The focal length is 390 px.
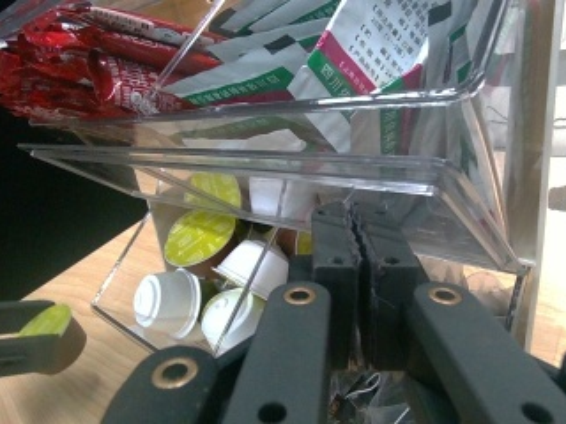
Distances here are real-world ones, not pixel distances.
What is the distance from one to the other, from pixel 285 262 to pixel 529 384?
193 mm

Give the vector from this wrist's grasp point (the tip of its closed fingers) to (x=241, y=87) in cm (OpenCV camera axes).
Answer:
(-3.4, -5.2, 3.2)

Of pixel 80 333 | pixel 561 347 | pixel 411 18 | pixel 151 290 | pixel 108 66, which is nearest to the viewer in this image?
pixel 411 18

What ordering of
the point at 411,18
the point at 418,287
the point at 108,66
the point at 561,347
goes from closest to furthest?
the point at 418,287, the point at 411,18, the point at 108,66, the point at 561,347

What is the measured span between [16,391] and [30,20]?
0.330 m

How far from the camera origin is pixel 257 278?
0.228m

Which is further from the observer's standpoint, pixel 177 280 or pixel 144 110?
pixel 177 280

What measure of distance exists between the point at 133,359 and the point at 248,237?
0.169m

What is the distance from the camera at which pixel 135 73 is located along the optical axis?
0.164 meters

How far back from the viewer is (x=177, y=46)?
6.77 inches

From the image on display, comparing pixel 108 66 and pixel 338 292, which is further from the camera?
pixel 108 66

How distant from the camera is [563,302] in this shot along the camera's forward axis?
0.248m

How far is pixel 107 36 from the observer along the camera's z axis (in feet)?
0.513

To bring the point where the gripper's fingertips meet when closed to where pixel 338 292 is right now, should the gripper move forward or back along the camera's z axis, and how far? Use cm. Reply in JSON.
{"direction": "back", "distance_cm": 3.2}

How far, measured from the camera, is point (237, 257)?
0.789 ft

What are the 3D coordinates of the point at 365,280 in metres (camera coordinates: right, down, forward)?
(0.018, 0.015, 0.081)

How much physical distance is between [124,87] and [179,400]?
0.462 ft

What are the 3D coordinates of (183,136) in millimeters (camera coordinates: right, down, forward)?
(-38, -29, 150)

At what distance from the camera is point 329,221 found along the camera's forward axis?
105 mm

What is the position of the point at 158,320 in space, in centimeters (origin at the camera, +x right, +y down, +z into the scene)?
(-8.4, 7.4, 27.0)

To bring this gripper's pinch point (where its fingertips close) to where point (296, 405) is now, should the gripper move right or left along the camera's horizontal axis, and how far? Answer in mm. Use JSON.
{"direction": "left", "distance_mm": 17}

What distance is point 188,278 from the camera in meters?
0.291

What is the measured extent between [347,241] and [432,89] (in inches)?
2.04

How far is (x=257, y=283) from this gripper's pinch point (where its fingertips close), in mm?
126

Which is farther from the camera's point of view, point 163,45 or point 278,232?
point 278,232

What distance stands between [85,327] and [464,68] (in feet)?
1.367

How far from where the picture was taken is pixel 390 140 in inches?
3.58
